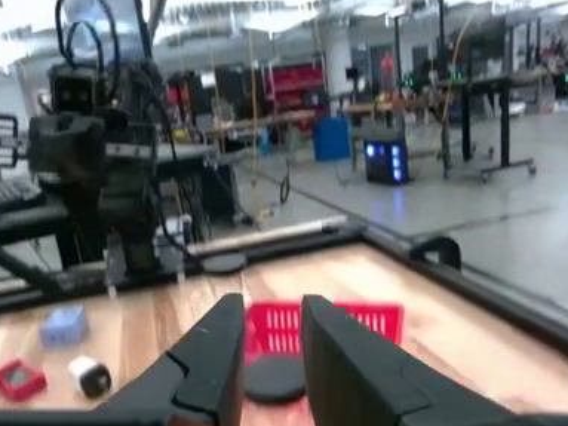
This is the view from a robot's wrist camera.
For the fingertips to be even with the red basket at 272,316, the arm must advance 34 cm.
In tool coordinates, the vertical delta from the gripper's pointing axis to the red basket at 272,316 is 20 cm down.
